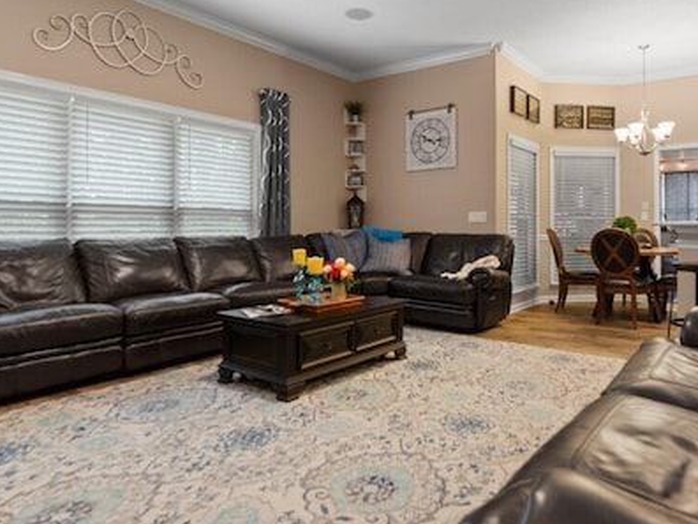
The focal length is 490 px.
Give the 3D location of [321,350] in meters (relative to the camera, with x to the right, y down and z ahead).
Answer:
(-0.16, 0.53, 3.13)

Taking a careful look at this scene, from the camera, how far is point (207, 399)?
298cm

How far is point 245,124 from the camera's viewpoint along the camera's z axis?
5198 millimetres

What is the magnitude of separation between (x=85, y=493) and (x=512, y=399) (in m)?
2.11

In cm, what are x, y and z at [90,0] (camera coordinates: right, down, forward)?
(-208, -213, 401)

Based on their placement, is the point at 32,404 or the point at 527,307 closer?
the point at 32,404

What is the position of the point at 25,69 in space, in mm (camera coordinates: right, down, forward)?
(-2375, -1435, 3739)

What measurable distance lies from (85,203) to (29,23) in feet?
4.54

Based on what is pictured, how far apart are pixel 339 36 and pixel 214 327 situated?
333 cm

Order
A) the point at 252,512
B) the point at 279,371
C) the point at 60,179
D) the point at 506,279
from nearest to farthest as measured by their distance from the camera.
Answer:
1. the point at 252,512
2. the point at 279,371
3. the point at 60,179
4. the point at 506,279

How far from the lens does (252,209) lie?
5400 millimetres

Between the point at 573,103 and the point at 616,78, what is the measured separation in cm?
66

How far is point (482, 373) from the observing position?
335 centimetres

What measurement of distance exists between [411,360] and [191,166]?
2.84 meters

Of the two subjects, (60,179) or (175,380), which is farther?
(60,179)

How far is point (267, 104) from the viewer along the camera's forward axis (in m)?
5.28

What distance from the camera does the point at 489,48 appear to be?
5211mm

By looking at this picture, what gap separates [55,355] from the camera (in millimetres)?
3101

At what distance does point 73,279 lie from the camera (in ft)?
12.4

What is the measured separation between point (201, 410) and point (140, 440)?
1.31 ft

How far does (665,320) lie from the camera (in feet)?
16.8

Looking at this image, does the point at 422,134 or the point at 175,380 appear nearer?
the point at 175,380

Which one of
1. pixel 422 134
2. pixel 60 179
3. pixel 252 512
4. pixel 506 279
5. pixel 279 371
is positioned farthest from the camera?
pixel 422 134
